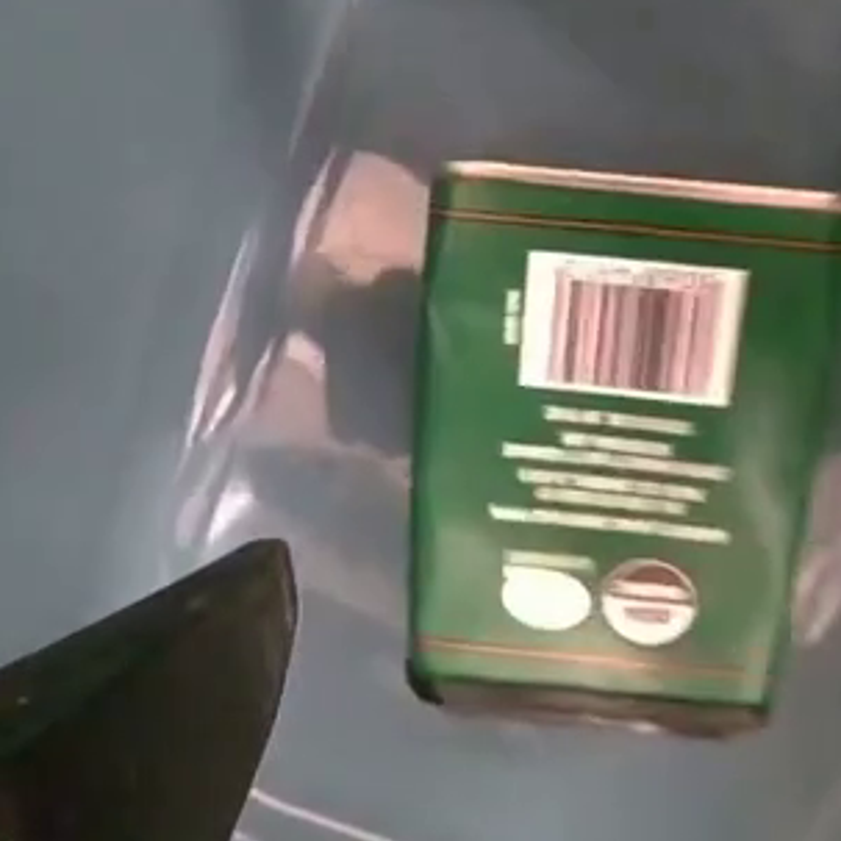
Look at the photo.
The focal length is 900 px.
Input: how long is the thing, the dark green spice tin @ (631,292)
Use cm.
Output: The length of the dark green spice tin @ (631,292) is about 8.1 cm.
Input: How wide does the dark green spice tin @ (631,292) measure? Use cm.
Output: Side to side, the width of the dark green spice tin @ (631,292) is about 5.8 cm.
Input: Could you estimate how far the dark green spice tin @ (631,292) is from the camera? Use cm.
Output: The camera depth at the dark green spice tin @ (631,292) is 12.5 cm.
